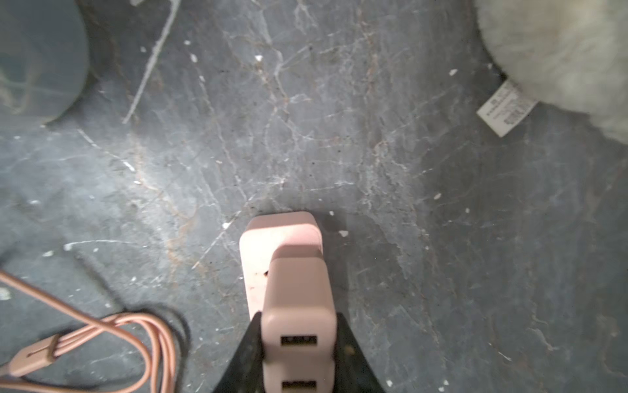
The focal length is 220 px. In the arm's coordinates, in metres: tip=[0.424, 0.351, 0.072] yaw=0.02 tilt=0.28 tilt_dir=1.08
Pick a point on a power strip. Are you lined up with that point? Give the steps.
Power strip: pixel (282, 231)
Where the gripper would land: (303, 322)
Error right in the image ≈ -0.007 m
Error up in the image ≈ 0.029 m
Image right, in the arm's axes = (cos(yaw), sin(yaw)) = (cos(0.02), sin(0.02)) = (1.000, 0.020)
Image up, in the arm's axes = (-sin(yaw), cos(yaw)) = (-0.020, 1.000)
Move = error right × image right + error up × image up = -0.007 × (1.000, 0.020) + 0.029 × (-0.020, 1.000) = (-0.008, 0.029) m
Goal = tip + move = (0.424, 0.351) + (-0.008, 0.029) = (0.416, 0.380) m
Distance to move = √((-0.008)² + 0.029²) = 0.030 m
Lined up (within 0.02 m)? 0.030 ≥ 0.02, so no
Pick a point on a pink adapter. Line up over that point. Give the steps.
Pink adapter: pixel (298, 299)
Where the gripper would land: (303, 322)
Error right in the image ≈ -0.004 m
Error up in the image ≈ 0.023 m
Image right, in the arm's axes = (cos(yaw), sin(yaw)) = (cos(0.02), sin(0.02)) = (1.000, 0.020)
Image up, in the arm's axes = (-sin(yaw), cos(yaw)) = (-0.020, 1.000)
Move = error right × image right + error up × image up = -0.004 × (1.000, 0.020) + 0.023 × (-0.020, 1.000) = (-0.004, 0.023) m
Goal = tip + move = (0.424, 0.351) + (-0.004, 0.023) = (0.420, 0.374) m
Distance to move = √((-0.004)² + 0.023²) = 0.023 m
Lined up to begin with (within 0.02 m)? 0.023 ≥ 0.02, so no
